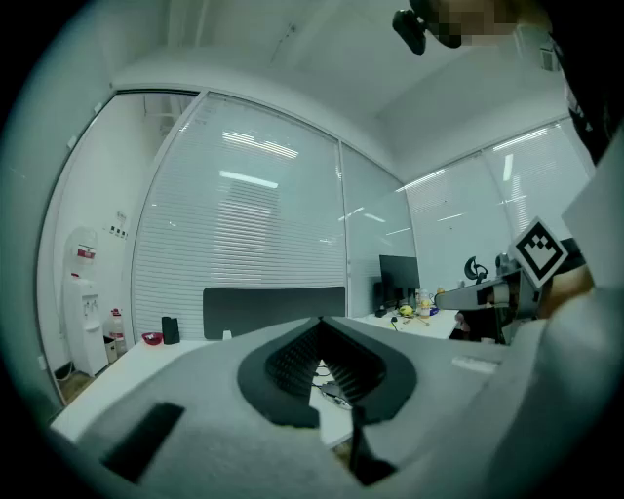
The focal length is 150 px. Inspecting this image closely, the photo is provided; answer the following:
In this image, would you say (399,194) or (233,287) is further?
(399,194)

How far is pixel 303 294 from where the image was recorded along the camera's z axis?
77.1 centimetres

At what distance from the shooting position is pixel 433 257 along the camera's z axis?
1.47 m

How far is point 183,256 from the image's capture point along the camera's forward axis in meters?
0.53

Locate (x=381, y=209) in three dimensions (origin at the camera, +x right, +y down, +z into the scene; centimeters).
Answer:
(67.9, -38.1, 137.9)

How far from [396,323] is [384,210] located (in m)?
1.09

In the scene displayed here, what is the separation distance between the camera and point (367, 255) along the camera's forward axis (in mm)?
1142

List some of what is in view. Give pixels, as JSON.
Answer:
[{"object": "mouse", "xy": [331, 392]}]

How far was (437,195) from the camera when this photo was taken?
1454 mm

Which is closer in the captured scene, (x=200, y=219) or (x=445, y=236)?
(x=200, y=219)

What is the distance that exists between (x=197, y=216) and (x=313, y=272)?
0.68m

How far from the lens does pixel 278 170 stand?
85.3cm

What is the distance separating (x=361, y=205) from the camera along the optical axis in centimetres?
121.3

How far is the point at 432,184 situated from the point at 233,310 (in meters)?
2.36

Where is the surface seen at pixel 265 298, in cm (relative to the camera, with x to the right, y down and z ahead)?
(-23.3, 25.1, 66.7)

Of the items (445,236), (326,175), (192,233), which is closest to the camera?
(192,233)

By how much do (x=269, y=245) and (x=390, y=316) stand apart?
2.977ft

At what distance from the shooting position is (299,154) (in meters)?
0.96
